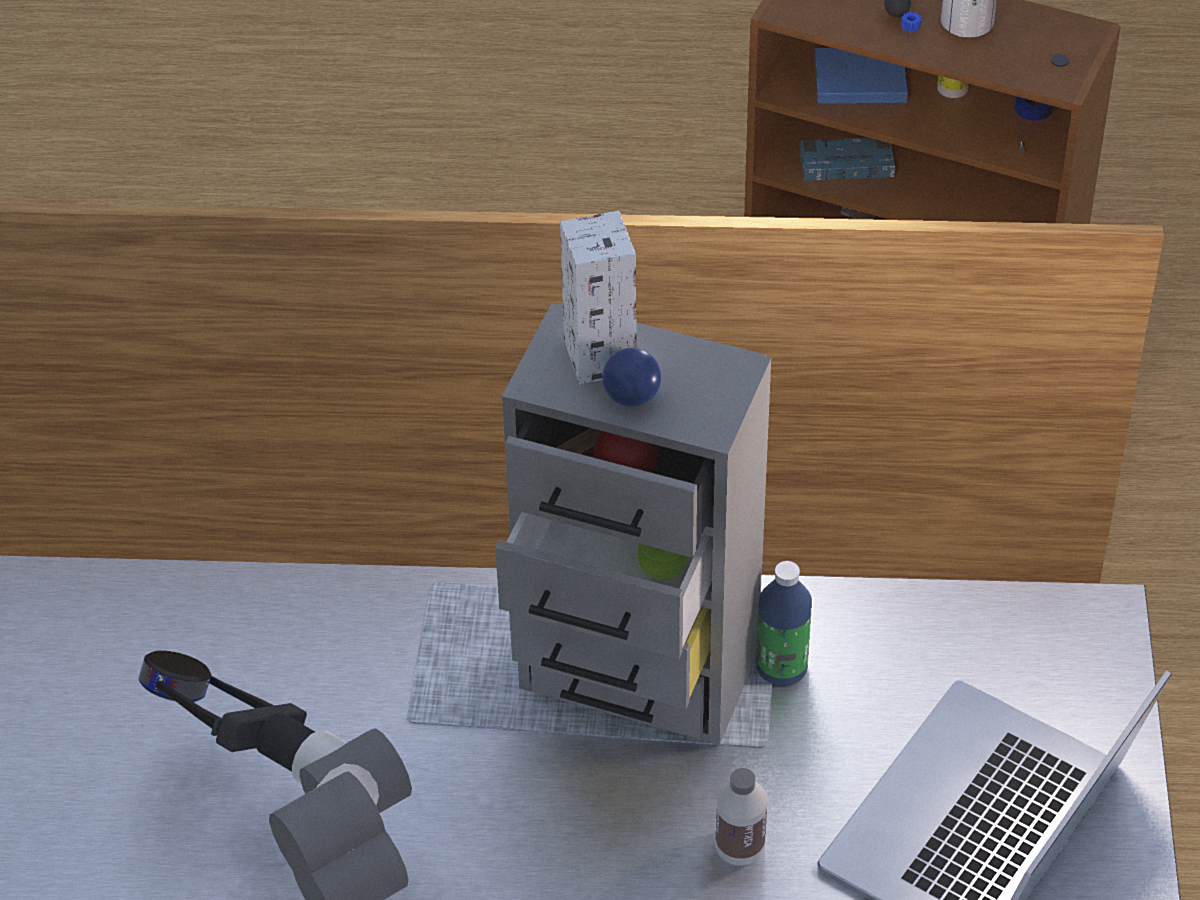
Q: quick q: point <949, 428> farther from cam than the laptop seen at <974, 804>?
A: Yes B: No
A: A: Yes
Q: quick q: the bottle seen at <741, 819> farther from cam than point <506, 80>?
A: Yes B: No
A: B: No
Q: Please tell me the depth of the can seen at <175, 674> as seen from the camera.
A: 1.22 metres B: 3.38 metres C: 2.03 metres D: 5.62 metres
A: B: 3.38 metres
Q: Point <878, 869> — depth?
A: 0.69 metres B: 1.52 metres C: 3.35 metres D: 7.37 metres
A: C: 3.35 metres
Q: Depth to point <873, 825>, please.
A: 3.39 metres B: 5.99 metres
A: A: 3.39 metres
